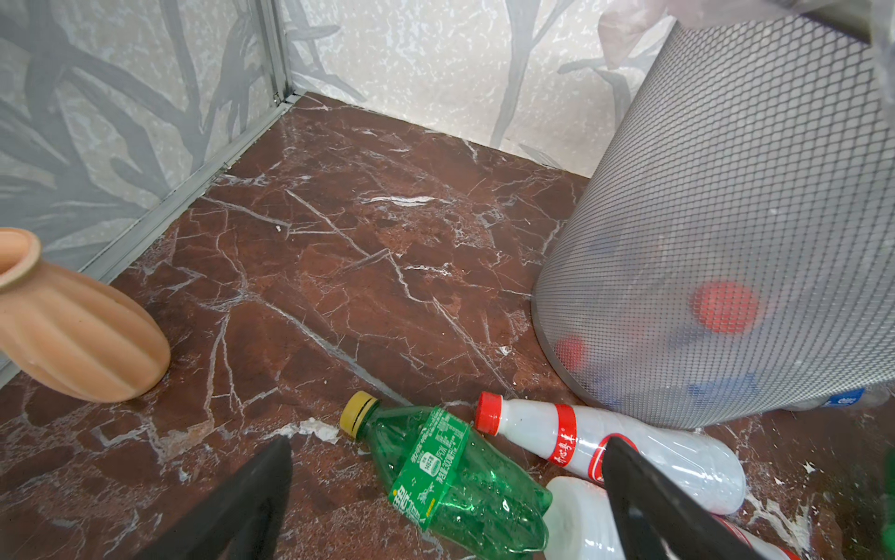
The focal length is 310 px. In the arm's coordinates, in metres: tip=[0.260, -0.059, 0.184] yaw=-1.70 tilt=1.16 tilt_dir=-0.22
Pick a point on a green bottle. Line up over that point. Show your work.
Green bottle: pixel (461, 491)
Going straight down, the gripper lands at: (393, 511)
Error right in the picture ≈ 0.043 m
Error up in the picture ≈ 0.010 m
Picture right, in the arm's axes = (cos(yaw), sin(yaw)) = (cos(-1.70), sin(-1.70)) = (-0.129, -0.992)
Picture up, in the arm's axes = (-sin(yaw), cos(yaw)) = (0.992, -0.129)
Move = error right × picture right + error up × picture up = 0.043 × (-0.129, -0.992) + 0.010 × (0.992, -0.129) = (0.004, -0.044) m
New position = tip + move = (0.260, -0.059) + (0.004, -0.044) = (0.264, -0.103) m
Length of the move = √(0.004² + (-0.044)²) = 0.044 m
Lined up to begin with (within 0.02 m)? 0.044 ≥ 0.02, so no
